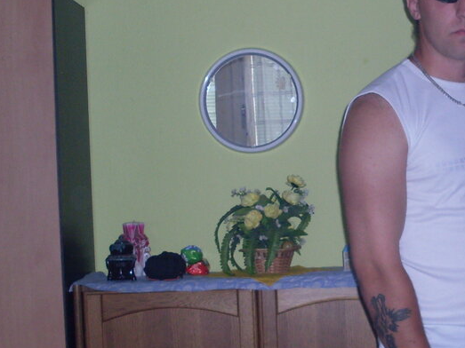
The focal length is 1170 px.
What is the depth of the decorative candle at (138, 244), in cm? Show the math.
Opposite edges: (127, 222), (143, 276)
Physical span ~ 17.3 cm
Span in the image = sqrt((143 - 127)**2 + (276 - 222)**2) = 56 px
Distance from the camera = focal length * physical span / span in the image = 1170 * 17.3 / 56 = 361.4 cm
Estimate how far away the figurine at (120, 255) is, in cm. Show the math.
Opposite edges: (120, 235), (120, 281)
Physical span ~ 13.0 cm
Span in the image = 281 - 235 = 46 px
Distance from the camera = focal length * physical span / span in the image = 1170 * 13.0 / 46 = 330.7 cm
